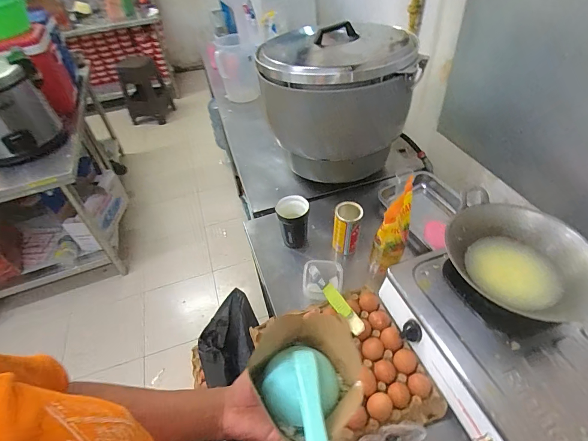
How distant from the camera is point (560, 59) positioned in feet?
3.04

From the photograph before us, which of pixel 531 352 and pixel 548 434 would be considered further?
pixel 531 352

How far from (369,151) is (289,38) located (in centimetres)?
44.7

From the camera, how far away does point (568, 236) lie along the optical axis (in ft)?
2.19

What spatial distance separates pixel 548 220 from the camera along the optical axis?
0.69m

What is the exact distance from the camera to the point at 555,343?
24.68 inches

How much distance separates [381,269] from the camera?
86.5 cm

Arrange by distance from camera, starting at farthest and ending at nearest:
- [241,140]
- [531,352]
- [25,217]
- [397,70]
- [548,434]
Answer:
[25,217], [241,140], [397,70], [531,352], [548,434]

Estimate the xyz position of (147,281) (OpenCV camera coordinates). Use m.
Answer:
(-0.894, 0.372, 2.054)

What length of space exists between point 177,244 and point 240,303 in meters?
1.08

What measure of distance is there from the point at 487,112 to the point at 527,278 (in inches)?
29.60

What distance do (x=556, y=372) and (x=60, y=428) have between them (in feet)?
2.44

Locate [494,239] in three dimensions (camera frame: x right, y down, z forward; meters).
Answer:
(0.441, 0.043, 0.736)

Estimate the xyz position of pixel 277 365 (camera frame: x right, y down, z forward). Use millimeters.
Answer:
(-20, 178, 414)

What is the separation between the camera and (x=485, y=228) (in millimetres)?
742

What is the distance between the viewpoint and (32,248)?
1.96m

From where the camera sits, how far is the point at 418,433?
2.070ft

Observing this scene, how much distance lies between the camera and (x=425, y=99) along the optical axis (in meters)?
1.37

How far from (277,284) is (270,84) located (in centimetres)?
57.5

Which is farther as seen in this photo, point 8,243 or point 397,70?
point 8,243

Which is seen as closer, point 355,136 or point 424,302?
point 424,302

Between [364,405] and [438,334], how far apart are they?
204 mm

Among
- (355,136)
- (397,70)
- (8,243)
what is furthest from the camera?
(8,243)
